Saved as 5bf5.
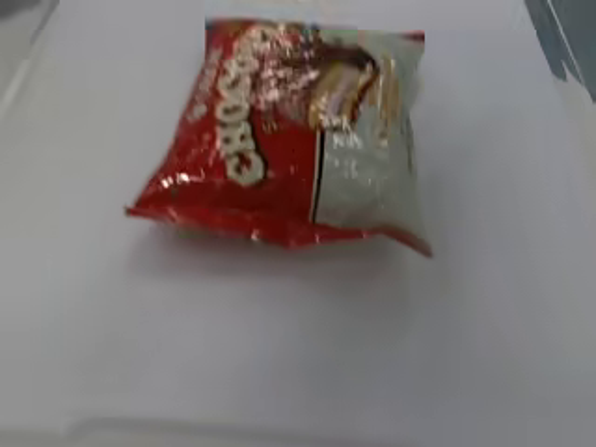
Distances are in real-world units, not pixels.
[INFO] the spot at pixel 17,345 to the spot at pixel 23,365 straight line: 13 mm
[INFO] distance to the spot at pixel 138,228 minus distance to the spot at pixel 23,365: 57 mm
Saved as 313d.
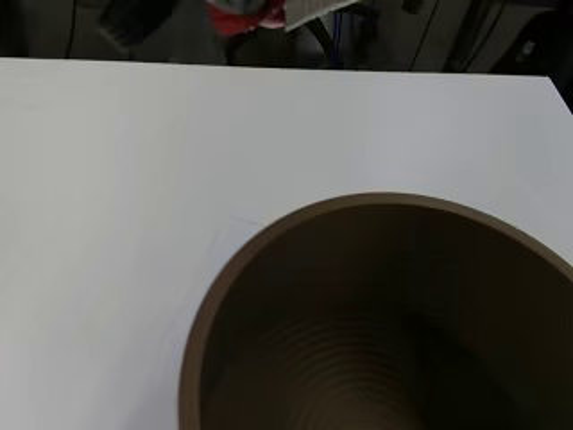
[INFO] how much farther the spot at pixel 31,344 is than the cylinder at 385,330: 69 mm
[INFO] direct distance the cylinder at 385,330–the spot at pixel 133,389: 177 mm
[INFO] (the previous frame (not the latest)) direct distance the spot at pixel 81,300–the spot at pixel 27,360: 41 mm
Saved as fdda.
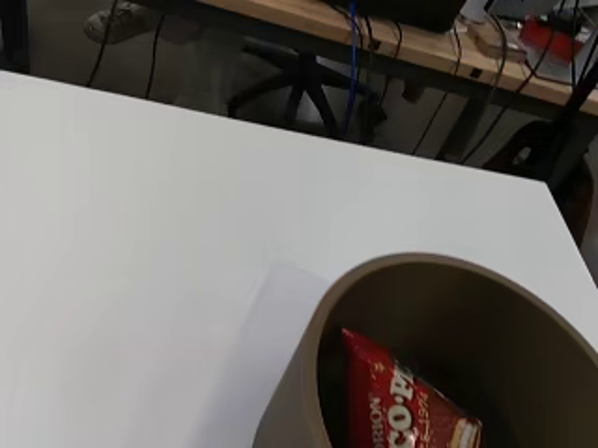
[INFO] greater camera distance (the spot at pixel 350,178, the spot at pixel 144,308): The spot at pixel 350,178
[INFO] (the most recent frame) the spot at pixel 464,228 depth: 646 mm
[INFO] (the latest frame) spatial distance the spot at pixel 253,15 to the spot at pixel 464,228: 617 mm
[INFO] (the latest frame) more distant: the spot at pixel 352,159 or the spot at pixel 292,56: The spot at pixel 292,56
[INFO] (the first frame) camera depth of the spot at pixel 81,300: 320 mm
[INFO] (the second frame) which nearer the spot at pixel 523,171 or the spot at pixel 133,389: The spot at pixel 133,389
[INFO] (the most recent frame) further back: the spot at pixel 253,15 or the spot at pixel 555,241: The spot at pixel 253,15
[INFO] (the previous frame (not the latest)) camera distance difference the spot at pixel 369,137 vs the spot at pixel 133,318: 152 mm
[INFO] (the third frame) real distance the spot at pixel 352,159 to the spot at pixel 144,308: 315 mm
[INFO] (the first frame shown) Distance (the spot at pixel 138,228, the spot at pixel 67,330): 75 mm
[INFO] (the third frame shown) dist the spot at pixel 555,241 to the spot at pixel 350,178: 260 mm
